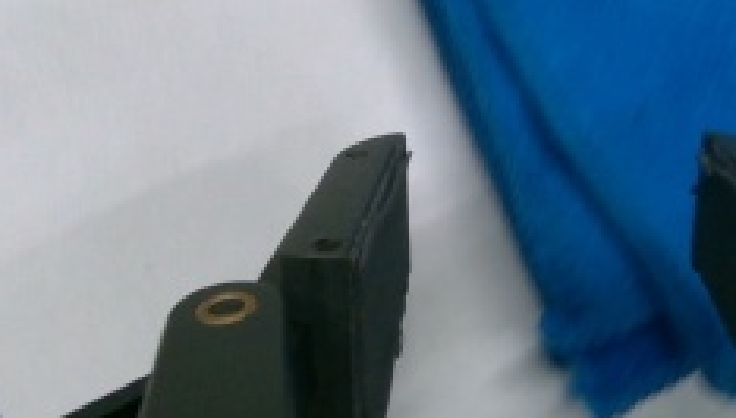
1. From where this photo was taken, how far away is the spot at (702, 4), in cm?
approximately 14.4 cm
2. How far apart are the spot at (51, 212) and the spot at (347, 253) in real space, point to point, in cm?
approximately 8.2 cm
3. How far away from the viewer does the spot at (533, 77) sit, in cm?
approximately 13.7 cm
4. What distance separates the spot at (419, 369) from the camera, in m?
approximately 0.124 m
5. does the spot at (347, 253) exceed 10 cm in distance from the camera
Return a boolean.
false
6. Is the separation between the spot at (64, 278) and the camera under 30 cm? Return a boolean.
true
